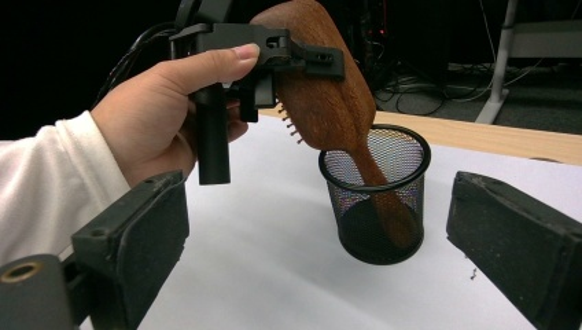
Out of the spot at pixel 394,231 and the spot at pixel 294,267, which is closer in?
=> spot at pixel 394,231
Camera-to-spot at pixel 365,301 range in mm? Digits only.
=> 250
Could you estimate how far the wooden hairbrush at 328,83 is from the camera in mm? Digits only.
=> 245
